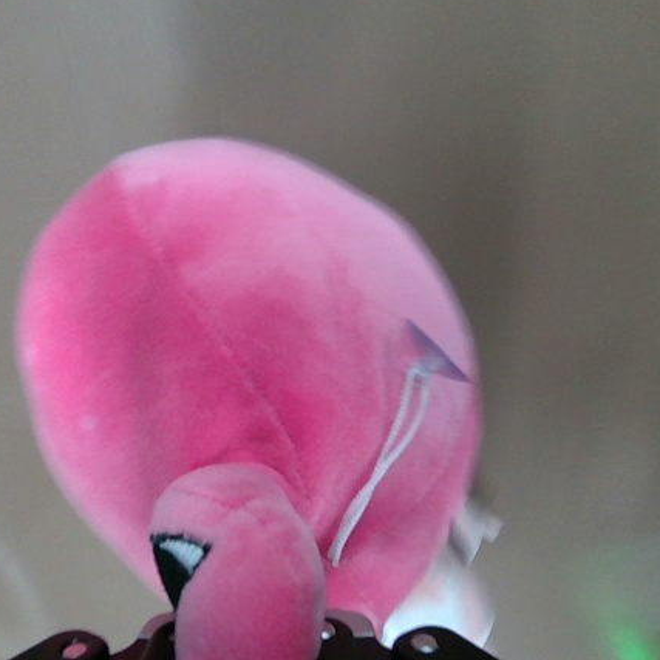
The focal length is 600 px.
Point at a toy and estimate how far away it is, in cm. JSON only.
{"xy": [241, 348], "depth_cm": 14.4}
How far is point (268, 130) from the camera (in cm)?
44.3
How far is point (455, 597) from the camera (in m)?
0.548
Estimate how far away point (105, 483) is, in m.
0.131
